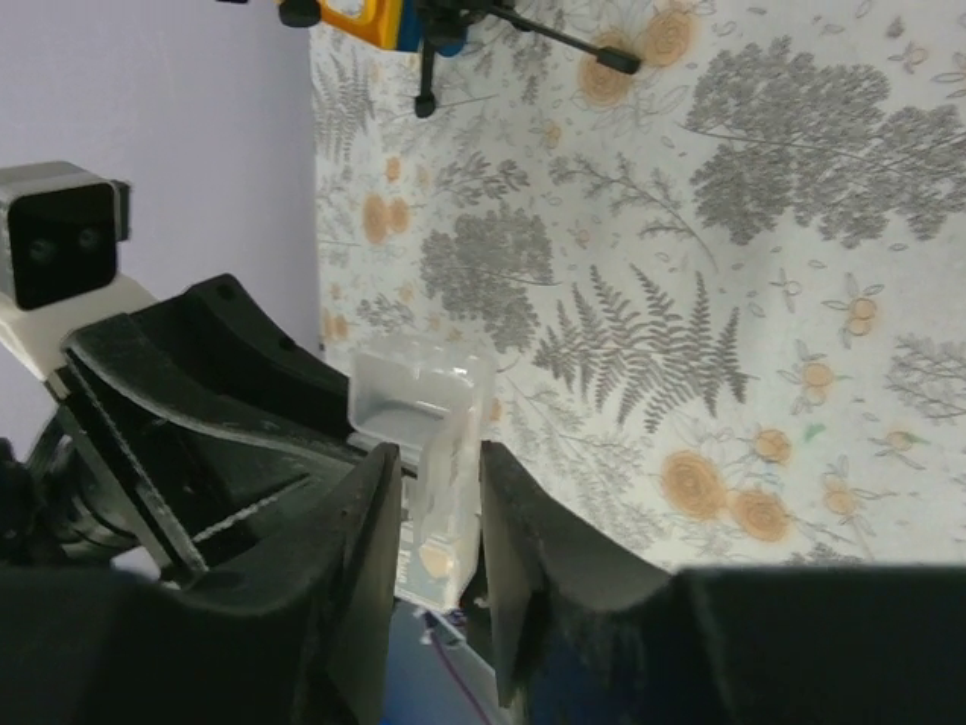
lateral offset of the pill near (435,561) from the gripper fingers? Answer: My estimate is 0.002 m to the left.
